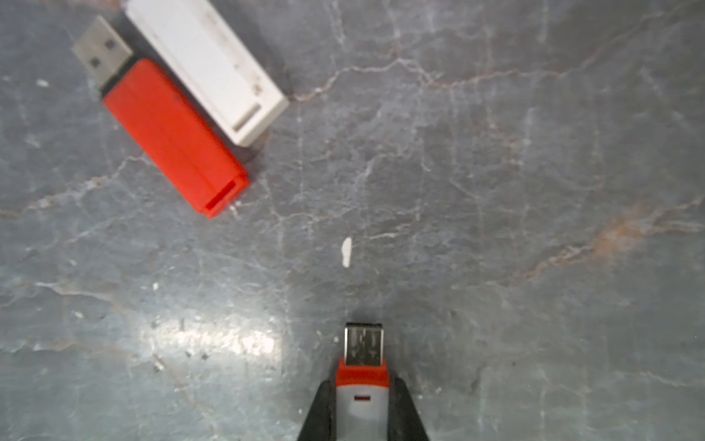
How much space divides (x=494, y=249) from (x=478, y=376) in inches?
1.61

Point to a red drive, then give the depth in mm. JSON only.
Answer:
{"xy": [175, 142], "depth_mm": 78}

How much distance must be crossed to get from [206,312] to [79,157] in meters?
0.057

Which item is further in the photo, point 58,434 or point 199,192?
point 58,434

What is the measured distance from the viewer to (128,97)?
7.7cm

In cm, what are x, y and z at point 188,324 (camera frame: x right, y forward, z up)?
(-5.4, 9.4, -3.2)

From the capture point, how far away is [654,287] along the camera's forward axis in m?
0.087

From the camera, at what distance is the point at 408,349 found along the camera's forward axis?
0.302 feet

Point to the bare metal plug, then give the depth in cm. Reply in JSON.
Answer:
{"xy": [363, 344], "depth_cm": 8.8}

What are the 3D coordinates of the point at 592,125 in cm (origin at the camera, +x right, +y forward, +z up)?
(7.0, 8.1, 2.6)

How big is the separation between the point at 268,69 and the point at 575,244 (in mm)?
104

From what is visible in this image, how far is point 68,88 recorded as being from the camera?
85 millimetres

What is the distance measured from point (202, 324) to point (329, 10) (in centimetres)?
9.6

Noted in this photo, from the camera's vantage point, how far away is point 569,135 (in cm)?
8.2

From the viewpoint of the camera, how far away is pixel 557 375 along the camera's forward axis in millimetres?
92

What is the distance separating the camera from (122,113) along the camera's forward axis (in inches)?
3.05

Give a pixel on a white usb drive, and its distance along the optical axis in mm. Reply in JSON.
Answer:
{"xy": [361, 422], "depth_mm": 84}

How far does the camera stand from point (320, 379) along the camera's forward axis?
0.311 ft
